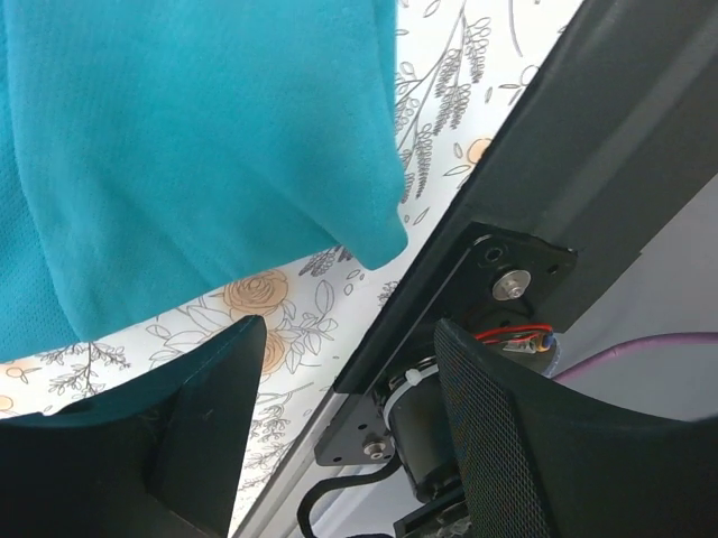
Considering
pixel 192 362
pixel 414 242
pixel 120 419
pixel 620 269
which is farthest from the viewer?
pixel 620 269

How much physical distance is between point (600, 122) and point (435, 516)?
0.169 m

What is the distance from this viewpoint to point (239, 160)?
13.6 centimetres

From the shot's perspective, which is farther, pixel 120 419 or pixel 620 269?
pixel 620 269

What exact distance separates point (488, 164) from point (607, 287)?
132 millimetres

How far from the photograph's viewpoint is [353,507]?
1.231 feet

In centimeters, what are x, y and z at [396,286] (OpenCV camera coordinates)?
(2.2, 0.6, 20.7)

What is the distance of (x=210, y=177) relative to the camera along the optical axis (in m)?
0.140

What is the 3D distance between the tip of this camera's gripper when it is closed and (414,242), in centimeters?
5.7

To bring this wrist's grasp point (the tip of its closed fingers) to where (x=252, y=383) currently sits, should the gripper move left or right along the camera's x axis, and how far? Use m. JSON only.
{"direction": "left", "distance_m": 0.029}

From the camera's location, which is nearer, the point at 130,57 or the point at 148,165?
the point at 130,57

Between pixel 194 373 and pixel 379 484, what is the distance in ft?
1.016

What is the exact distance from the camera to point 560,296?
9.52 inches

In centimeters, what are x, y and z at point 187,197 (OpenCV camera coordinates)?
(-5.3, -2.5, 14.3)

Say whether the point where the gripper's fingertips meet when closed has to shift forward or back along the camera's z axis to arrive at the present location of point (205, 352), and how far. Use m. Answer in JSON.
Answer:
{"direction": "back", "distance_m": 0.042}

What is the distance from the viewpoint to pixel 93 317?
0.154 metres

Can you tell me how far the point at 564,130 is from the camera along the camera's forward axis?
0.167m

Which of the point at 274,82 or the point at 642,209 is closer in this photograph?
the point at 274,82

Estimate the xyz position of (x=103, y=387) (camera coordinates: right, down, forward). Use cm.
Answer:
(-11.1, 5.2, 19.6)

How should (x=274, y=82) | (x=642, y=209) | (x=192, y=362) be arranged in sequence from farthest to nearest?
(x=642, y=209)
(x=274, y=82)
(x=192, y=362)

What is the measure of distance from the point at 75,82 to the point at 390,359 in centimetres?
17.8

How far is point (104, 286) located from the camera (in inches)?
5.98

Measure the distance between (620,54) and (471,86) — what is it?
0.057 meters

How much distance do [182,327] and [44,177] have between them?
0.266ft

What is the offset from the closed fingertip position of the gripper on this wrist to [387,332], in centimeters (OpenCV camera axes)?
(2.1, 1.3, 7.7)

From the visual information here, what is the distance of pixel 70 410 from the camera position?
7.1 cm

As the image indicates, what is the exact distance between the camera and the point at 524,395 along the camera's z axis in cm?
8.1
